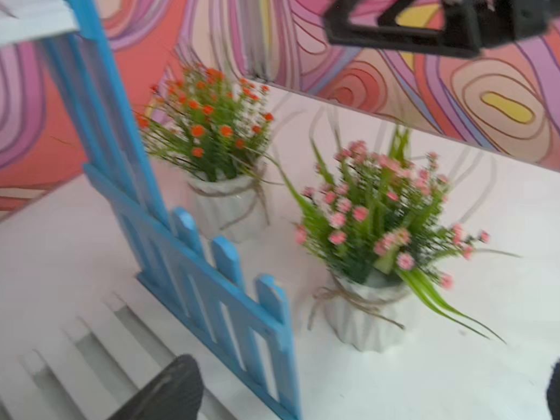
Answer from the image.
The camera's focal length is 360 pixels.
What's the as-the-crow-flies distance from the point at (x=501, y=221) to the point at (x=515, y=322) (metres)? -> 0.138
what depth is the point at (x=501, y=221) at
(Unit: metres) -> 0.421
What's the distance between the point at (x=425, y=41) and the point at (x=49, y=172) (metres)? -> 0.559
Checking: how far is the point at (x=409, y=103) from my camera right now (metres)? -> 0.648
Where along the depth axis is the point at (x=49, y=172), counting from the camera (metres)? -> 0.576
